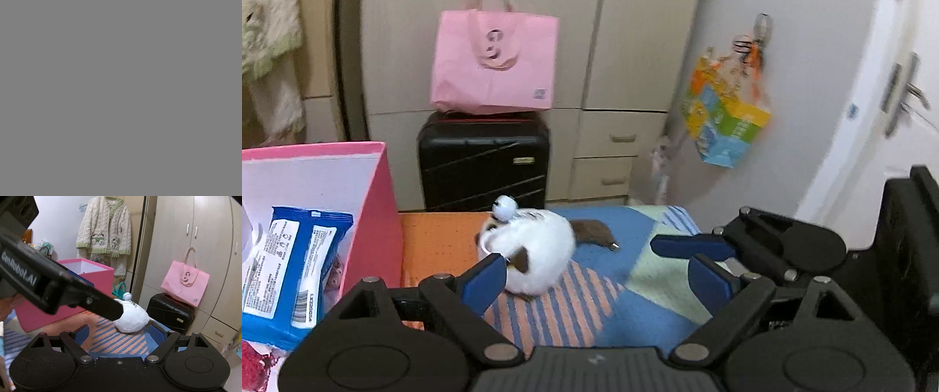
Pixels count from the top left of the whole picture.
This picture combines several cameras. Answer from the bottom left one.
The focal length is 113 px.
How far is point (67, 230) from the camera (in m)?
1.189
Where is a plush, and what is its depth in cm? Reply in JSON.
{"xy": [131, 319], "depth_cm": 23.0}
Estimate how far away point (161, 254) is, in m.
0.862
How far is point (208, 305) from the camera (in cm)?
69.5
